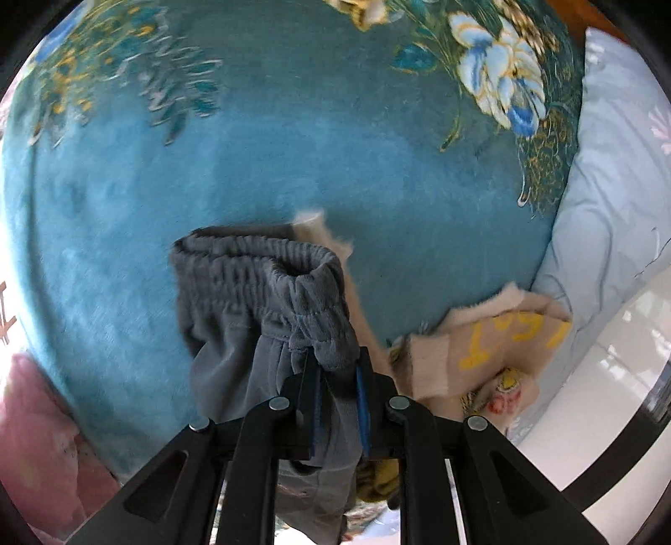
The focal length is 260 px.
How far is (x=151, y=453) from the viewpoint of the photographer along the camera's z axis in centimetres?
23.9

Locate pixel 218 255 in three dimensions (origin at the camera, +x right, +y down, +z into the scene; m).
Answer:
(-0.076, -0.020, 0.153)

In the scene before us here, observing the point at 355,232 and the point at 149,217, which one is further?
the point at 355,232

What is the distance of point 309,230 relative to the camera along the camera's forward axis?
0.607 ft

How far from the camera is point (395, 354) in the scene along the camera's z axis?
313mm

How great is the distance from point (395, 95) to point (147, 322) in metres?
0.300

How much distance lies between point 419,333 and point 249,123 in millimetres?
290

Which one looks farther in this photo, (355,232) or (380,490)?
(380,490)

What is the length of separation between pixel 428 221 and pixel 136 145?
0.892 ft

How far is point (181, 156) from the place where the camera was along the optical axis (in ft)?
0.483

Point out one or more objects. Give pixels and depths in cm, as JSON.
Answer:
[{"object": "teal floral blanket", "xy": [294, 147], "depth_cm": 17.5}]

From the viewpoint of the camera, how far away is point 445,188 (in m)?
0.233

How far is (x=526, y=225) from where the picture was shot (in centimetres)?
30.1

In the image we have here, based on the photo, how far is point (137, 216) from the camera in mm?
151

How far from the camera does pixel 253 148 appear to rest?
16.5 centimetres

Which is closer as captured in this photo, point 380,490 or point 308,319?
point 308,319

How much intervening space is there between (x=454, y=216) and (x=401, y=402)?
23.4cm

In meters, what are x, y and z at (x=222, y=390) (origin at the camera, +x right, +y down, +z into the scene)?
(-0.082, 0.075, 0.161)
